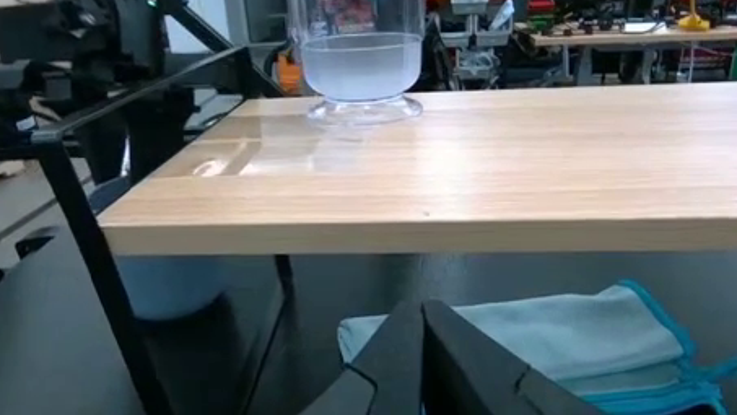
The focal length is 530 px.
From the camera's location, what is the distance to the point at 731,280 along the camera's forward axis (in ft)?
1.287

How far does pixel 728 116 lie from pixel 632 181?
0.116 m

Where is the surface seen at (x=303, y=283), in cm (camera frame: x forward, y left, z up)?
(42.0, 5.2, -6.2)

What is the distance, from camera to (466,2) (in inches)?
84.06

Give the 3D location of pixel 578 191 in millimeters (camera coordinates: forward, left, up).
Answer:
(191, -76, 6)

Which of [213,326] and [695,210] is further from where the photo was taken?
[213,326]

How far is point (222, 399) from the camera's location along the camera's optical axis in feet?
1.002

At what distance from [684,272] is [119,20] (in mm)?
445

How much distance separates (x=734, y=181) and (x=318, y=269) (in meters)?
0.313

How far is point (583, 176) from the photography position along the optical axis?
20.3 cm

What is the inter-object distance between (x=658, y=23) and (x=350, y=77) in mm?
2498

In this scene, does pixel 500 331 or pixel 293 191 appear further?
pixel 500 331

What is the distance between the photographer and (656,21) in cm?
235.8

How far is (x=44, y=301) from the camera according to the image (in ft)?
1.337

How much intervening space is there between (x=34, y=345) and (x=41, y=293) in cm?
7.5

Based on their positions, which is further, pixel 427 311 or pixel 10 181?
pixel 10 181

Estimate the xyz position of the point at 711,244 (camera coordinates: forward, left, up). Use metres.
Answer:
(0.169, -0.111, -0.012)

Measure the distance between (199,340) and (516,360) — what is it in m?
0.323

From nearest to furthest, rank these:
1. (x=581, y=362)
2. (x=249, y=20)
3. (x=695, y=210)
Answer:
1. (x=695, y=210)
2. (x=581, y=362)
3. (x=249, y=20)

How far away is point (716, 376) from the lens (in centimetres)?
29.5

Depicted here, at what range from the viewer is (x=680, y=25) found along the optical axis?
216.3 cm

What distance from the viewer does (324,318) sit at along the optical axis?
37.6cm

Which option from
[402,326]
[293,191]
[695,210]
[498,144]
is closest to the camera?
[402,326]
